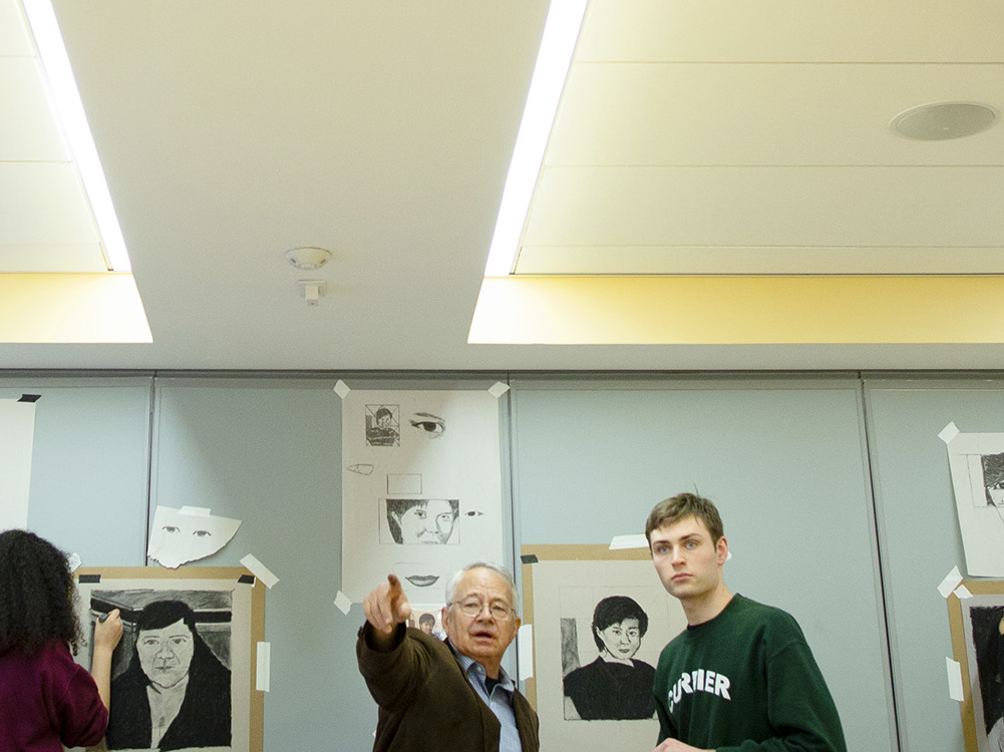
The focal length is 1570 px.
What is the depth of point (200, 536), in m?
4.68
